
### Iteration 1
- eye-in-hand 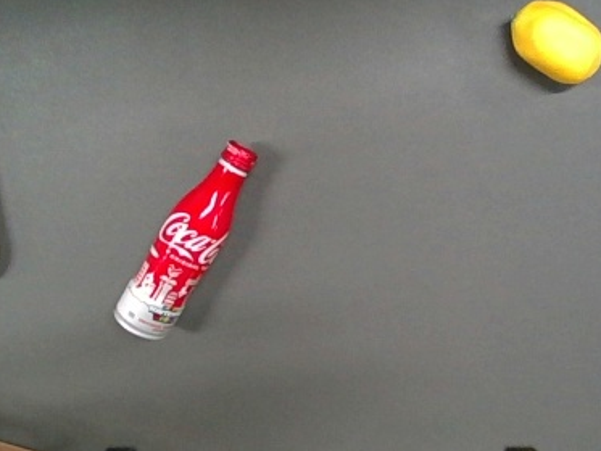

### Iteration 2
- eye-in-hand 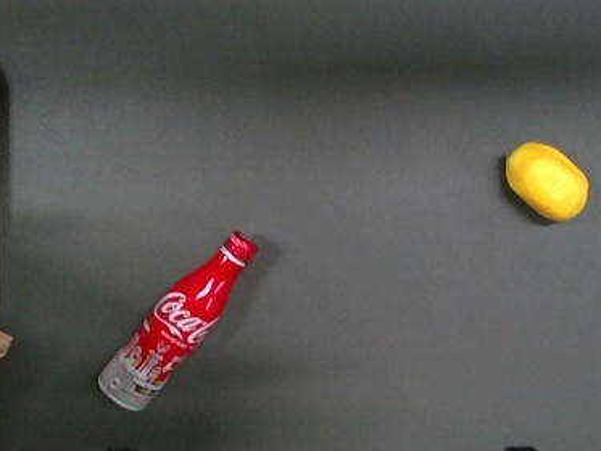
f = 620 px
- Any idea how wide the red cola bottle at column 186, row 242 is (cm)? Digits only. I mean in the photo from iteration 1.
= 5.2
